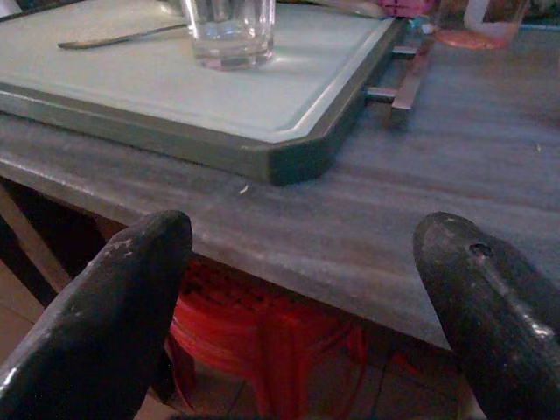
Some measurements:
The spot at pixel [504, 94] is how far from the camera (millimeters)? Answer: 244 mm
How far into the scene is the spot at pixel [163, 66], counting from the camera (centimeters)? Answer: 24.8 cm
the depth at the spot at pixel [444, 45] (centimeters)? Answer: 33.1 cm
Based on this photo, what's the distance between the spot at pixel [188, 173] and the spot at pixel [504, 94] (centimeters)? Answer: 21.9 cm
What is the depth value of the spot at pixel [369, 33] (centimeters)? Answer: 29.6 cm
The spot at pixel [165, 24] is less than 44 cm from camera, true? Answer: yes
